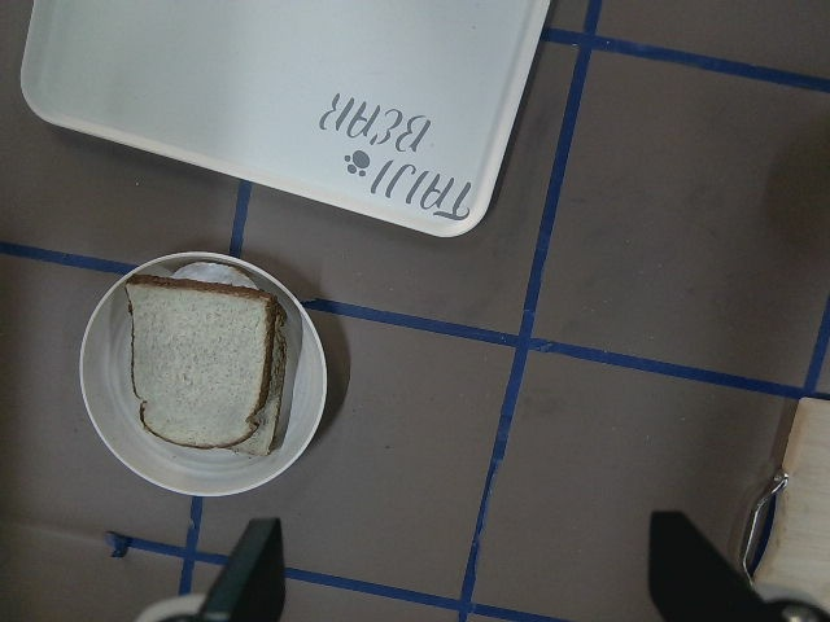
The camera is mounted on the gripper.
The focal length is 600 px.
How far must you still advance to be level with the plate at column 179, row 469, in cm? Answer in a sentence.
Looking down the gripper's axis, the fingertips are behind the plate at column 179, row 469 by 34.1 cm.
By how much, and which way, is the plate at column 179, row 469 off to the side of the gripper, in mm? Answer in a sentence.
Seen from the wrist camera, the plate at column 179, row 469 is offset from the fingertips by 215 mm left.
